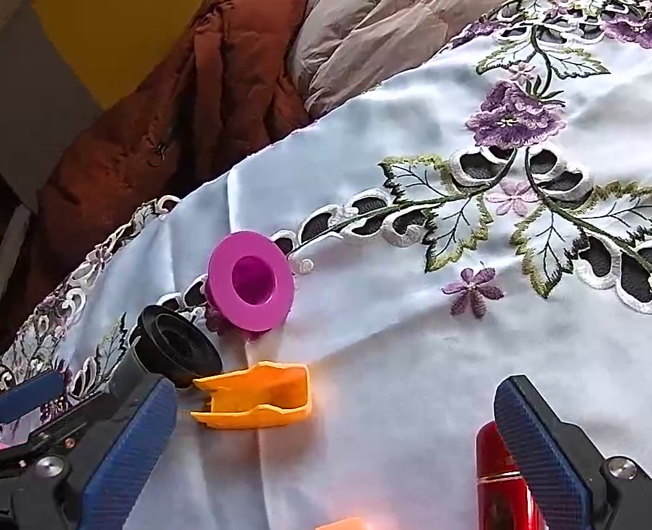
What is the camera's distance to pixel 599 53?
0.753ft

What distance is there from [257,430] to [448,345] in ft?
0.36

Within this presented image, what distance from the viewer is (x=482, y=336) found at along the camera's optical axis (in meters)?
0.18

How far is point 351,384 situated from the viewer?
0.20 meters

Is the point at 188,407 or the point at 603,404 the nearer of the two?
the point at 603,404

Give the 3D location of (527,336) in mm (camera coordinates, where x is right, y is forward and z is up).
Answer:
(91, 174, -33)

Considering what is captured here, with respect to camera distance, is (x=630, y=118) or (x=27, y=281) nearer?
(x=630, y=118)

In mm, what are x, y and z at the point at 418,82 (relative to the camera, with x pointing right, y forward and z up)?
(71, 299, 141)

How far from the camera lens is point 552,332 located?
0.17 metres

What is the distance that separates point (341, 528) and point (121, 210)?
51.7cm

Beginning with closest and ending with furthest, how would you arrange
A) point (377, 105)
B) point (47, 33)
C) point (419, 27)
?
point (377, 105) → point (419, 27) → point (47, 33)

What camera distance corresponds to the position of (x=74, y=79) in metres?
0.71

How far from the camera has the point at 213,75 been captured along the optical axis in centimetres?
50.3

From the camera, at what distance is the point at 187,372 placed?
0.711ft

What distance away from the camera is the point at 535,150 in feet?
0.72

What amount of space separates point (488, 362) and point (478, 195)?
9.7 cm

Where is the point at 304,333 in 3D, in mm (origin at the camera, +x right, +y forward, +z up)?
(-12, 233, -38)

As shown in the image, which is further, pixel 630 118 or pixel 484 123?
pixel 484 123

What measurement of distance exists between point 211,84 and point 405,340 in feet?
1.48

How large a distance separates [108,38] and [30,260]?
513mm

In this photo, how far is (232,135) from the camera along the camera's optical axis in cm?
52.1

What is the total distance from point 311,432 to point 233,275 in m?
0.10

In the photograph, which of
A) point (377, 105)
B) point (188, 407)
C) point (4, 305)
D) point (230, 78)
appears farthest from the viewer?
point (4, 305)
